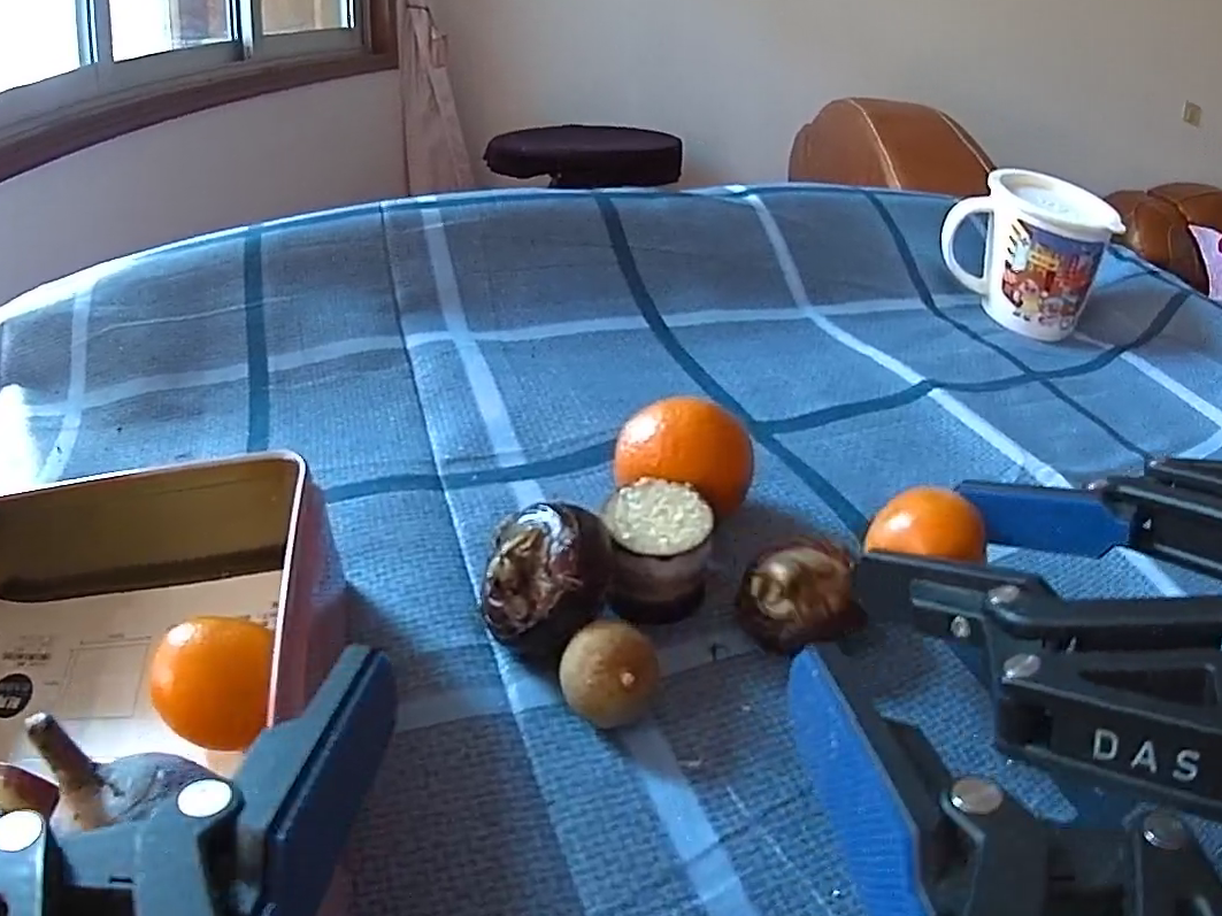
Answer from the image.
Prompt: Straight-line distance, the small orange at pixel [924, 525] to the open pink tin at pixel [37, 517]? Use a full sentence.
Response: The estimated distance from the open pink tin to the small orange is 0.273 m.

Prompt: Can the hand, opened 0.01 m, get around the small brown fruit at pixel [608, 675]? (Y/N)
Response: N

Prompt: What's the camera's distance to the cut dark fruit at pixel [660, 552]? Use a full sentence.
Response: The depth of the cut dark fruit at pixel [660, 552] is 0.194 m.

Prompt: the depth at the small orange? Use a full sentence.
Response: The depth of the small orange is 0.166 m.

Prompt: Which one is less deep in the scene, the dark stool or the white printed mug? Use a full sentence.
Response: Between the dark stool and the white printed mug, the one more in the foreground is the white printed mug.

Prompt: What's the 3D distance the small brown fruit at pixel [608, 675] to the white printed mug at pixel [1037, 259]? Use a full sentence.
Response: The actual distance between the small brown fruit at pixel [608, 675] and the white printed mug is close to 0.397 m.

